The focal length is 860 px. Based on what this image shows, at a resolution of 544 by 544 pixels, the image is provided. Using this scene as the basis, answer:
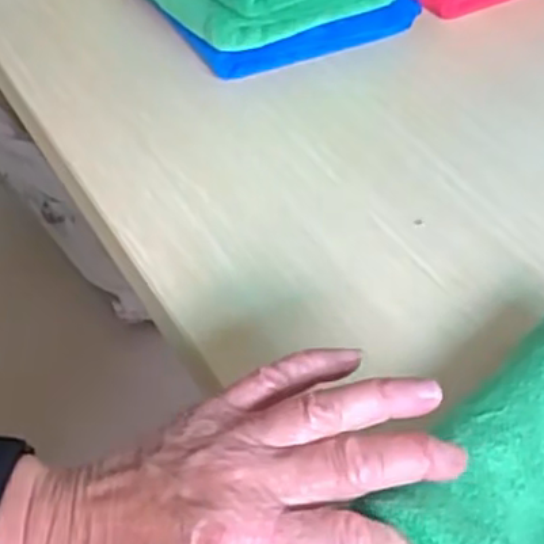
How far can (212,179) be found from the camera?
51.5 centimetres

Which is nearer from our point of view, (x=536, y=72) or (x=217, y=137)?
(x=217, y=137)

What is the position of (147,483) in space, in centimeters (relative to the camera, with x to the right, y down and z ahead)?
(-4.5, 7.5, 31.8)

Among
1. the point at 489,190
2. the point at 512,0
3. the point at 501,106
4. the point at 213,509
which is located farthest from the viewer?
the point at 512,0

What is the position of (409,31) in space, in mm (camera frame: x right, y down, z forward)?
(106, -185, 654)

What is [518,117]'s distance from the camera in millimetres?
581

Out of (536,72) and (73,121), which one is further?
(536,72)

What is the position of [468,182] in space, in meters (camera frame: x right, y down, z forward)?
(0.121, -0.056, 0.532)

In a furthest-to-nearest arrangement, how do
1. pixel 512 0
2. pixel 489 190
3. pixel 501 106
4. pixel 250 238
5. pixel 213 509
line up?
pixel 512 0 → pixel 501 106 → pixel 489 190 → pixel 250 238 → pixel 213 509

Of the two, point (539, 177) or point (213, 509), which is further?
point (539, 177)

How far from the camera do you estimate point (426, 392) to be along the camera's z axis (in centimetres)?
33.0

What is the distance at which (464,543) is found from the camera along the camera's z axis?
32.0cm

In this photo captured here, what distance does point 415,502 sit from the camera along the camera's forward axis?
1.063 ft

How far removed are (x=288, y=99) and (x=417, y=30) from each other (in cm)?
14.4

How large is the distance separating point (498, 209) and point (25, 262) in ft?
6.602

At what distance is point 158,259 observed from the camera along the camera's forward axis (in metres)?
0.464

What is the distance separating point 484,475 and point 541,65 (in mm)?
386

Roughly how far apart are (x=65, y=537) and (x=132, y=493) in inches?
1.08

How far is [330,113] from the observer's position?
1.872 ft

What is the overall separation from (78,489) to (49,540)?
0.067 feet

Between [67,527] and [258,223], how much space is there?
21.7 cm

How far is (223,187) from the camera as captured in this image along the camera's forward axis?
0.509m

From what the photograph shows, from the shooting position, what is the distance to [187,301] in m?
0.440
